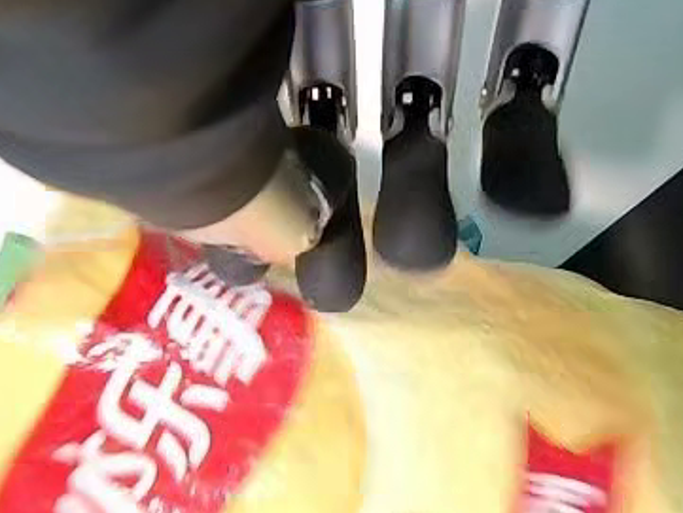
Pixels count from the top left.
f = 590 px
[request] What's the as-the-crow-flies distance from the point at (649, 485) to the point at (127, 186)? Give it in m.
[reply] 0.110 m
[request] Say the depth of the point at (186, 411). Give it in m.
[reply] 0.114 m
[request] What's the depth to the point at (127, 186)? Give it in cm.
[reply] 6.5 cm
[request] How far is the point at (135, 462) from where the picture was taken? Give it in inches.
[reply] 4.4 in
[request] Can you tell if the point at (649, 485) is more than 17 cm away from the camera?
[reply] No
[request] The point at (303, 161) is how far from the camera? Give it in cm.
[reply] 9.9 cm
